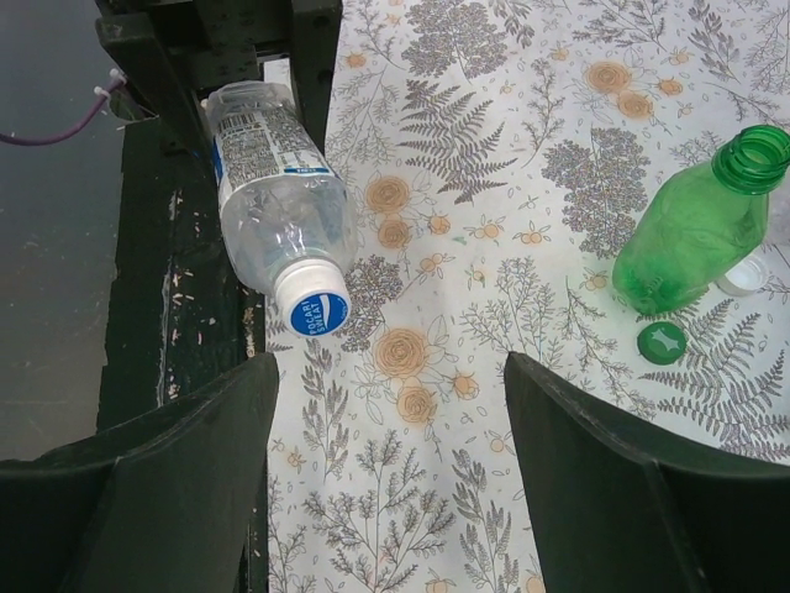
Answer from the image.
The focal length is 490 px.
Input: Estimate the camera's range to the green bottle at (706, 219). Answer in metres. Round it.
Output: 0.26 m.
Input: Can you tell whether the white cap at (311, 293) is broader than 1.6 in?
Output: No.
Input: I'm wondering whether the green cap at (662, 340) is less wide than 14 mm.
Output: No.
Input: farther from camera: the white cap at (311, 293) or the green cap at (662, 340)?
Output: The green cap.
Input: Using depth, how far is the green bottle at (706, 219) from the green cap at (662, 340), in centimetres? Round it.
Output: 11 cm.
